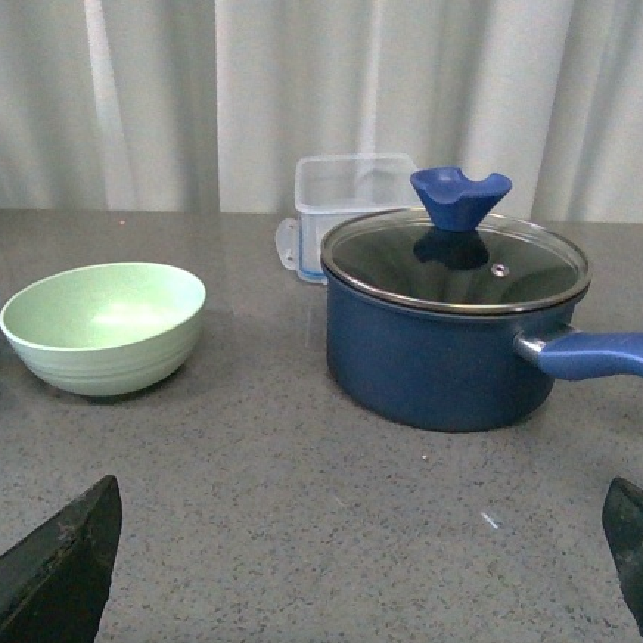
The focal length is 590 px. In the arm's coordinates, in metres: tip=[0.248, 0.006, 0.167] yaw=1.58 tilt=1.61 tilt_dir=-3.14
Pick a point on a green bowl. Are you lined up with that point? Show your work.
Green bowl: pixel (103, 325)
Where the gripper would land if lowered straight down: below the picture
Gap right in the picture ~ -0.165 m
Gap up in the picture ~ 0.337 m
Picture right, in the arm's axes = (cos(yaw), sin(yaw)) = (cos(1.58), sin(1.58)) = (-0.009, 1.000)
Picture up, in the arm's axes = (-sin(yaw), cos(yaw)) = (-1.000, -0.009)
Move = gap right * picture right + gap up * picture up = -0.165 * (-0.009, 1.000) + 0.337 * (-1.000, -0.009) = (-0.336, -0.168) m
New position = tip + move = (0.248, 0.006) + (-0.336, -0.168) = (-0.088, -0.162) m
Distance to move = sqrt((-0.336)**2 + (-0.168)**2) = 0.376 m
Lined up (within 0.02 m)? 0.376 >= 0.02, so no
